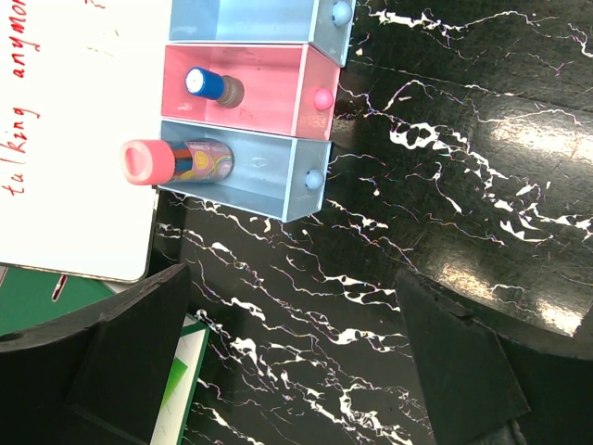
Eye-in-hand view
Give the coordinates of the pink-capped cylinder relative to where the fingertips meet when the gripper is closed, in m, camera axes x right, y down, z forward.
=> (-0.126, -0.076, 0.171)
